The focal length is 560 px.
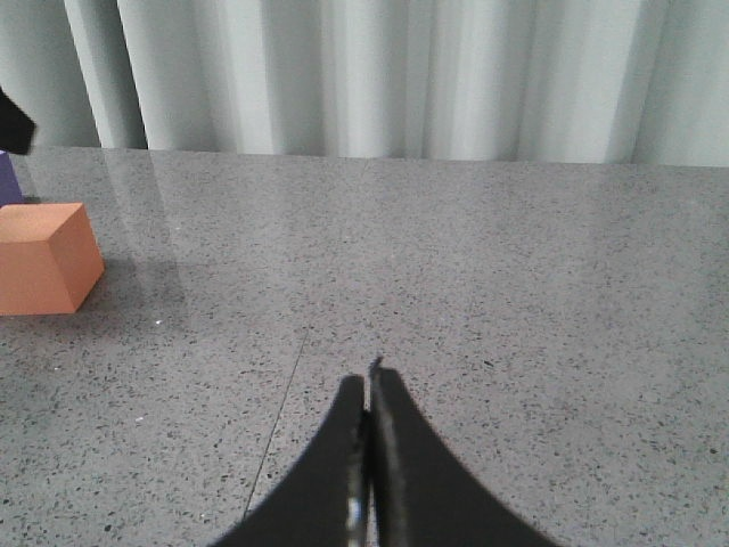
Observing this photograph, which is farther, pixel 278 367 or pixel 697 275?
pixel 697 275

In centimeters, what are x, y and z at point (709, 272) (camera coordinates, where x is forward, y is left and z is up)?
(44.4, -26.8, -0.9)

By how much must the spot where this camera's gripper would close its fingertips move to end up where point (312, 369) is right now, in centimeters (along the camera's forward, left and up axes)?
(23.8, 3.7, -3.7)

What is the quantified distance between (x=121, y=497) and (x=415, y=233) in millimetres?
321

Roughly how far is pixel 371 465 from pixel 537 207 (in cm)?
49.8

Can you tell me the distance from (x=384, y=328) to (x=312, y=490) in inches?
12.50

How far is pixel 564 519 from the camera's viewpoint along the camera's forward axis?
0.262 m

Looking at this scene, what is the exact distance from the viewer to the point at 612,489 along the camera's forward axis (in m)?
0.276

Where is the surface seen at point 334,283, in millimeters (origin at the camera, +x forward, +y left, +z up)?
(443, 28, -17)

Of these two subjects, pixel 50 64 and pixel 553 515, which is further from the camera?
pixel 50 64

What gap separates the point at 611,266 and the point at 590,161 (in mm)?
247

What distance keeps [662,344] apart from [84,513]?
1.147 feet

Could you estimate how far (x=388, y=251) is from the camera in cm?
48.5

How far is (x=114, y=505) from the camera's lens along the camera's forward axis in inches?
10.79

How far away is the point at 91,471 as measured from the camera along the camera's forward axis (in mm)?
292

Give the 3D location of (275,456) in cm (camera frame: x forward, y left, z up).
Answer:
(29.7, 5.0, -10.3)

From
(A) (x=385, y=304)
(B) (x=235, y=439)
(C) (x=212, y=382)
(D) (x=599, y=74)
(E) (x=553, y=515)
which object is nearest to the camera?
(E) (x=553, y=515)

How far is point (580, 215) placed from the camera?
53.5 cm

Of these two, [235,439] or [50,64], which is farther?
[50,64]

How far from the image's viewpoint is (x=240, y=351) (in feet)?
1.224

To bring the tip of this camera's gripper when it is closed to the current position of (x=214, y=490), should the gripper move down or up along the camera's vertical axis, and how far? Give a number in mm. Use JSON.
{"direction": "down", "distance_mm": 82}

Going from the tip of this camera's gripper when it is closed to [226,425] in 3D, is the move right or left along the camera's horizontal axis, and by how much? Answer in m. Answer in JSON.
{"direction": "left", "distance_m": 0.081}

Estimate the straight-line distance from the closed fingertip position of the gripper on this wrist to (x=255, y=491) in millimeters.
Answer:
190

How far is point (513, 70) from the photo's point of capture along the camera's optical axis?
63.0 centimetres

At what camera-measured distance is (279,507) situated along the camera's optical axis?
7.0 cm

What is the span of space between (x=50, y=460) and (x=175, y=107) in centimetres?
47.7

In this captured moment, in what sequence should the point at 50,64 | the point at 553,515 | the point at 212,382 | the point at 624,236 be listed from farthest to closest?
the point at 50,64 > the point at 624,236 > the point at 212,382 > the point at 553,515
